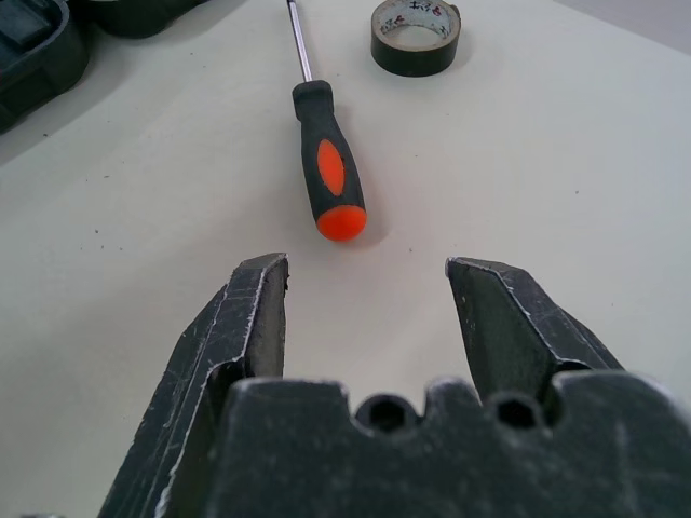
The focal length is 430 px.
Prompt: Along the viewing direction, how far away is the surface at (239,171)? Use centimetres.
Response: It's about 22.8 cm away.

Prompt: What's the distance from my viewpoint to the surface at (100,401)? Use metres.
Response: Looks like 0.173 m.

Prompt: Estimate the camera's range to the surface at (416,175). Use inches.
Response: Close to 8.7 in.

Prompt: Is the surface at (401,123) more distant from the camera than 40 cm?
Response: No

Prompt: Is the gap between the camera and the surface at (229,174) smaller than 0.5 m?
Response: Yes

